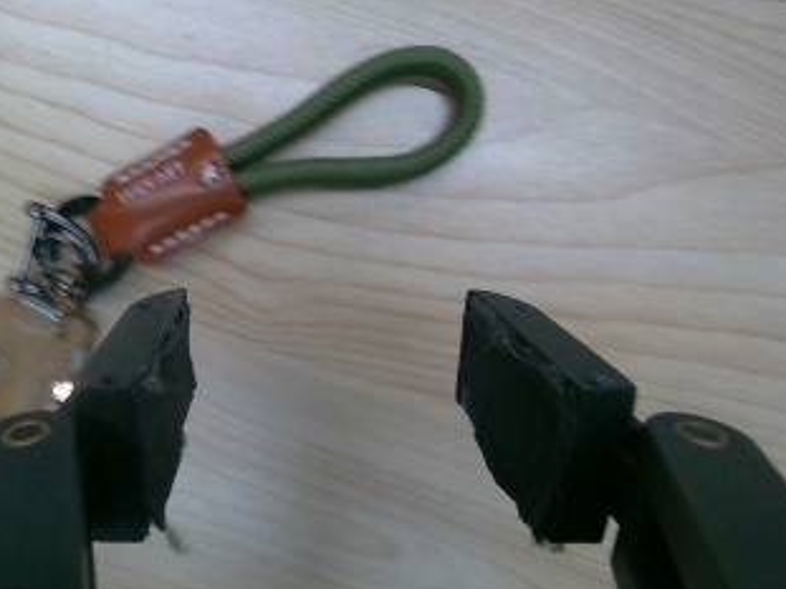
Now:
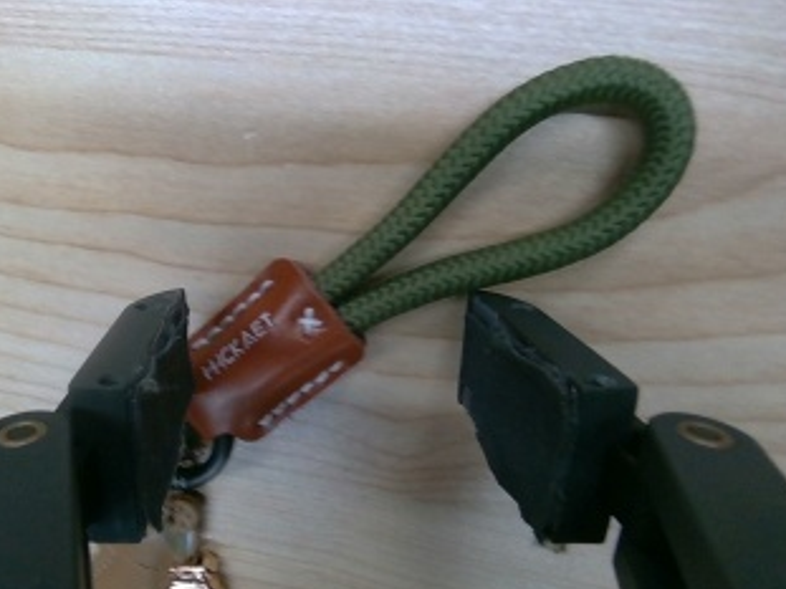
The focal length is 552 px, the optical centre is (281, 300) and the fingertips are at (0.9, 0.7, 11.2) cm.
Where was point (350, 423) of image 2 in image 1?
[225, 276]
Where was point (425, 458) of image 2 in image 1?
[279, 314]
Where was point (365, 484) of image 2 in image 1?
[230, 331]
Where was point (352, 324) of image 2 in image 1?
[240, 186]
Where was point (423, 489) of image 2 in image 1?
[275, 341]
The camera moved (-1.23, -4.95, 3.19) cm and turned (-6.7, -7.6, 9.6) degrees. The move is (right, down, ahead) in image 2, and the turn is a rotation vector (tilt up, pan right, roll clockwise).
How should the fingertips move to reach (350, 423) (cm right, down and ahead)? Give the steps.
Match in image 1: (225, 276)
Lens distortion: small
Corrected for the turn = (225, 276) rotated by (6.7, 7.6, -9.6) degrees = (289, 215)
Disparity in y = 215 - 423 = -208 px
Pixels from centre = 215 - 300 = -85 px
Depth = (focal length · move down - pixels from centre · move ahead) / disparity = (552 · (-4.95) - (-85) · 3.19) / (-208) = (-2732.4 - (-271.15)) / (-208) = -2461.25 / (-208) = 11.8 cm
Right of the camera = (x - centre x) · depth / focal length = (350 - 281) · 11.8 / 552 = 1.5 cm
Down from the camera = (y - centre y) · depth / focal length = (423 - 300) · 11.8 / 552 = 2.6 cm
From the fingertips = (right, down, depth) - fingertips = (1.5, 2.6, 11.8) - (0.9, 0.7, 11.2) = (0.6, 1.9, 0.6) cm
Between the fingers? no
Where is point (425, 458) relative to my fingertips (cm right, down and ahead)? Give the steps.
Match in image 1: (279, 314)
Lens distortion: small
Corrected for the turn = (279, 314) rotated by (6.7, 7.6, -9.6) degrees = (349, 243)
Disparity in y = 243 - 458 = -215 px
Pixels from centre = 243 - 300 = -57 px
Depth = (focal length · move down - pixels from centre · move ahead) / disparity = (552 · (-4.95) - (-57) · 3.19) / (-215) = (-2732.4 - (-181.83)) / (-215) = -2550.57 / (-215) = 11.9 cm
Right of the camera = (x - centre x) · depth / focal length = (425 - 281) · 11.9 / 552 = 3.1 cm
Down from the camera = (y - centre y) · depth / focal length = (458 - 300) · 11.9 / 552 = 3.4 cm
From the fingertips = (right, down, depth) - fingertips = (3.1, 3.4, 11.9) - (0.9, 0.7, 11.2) = (2.2, 2.7, 0.7) cm
Between the fingers? no
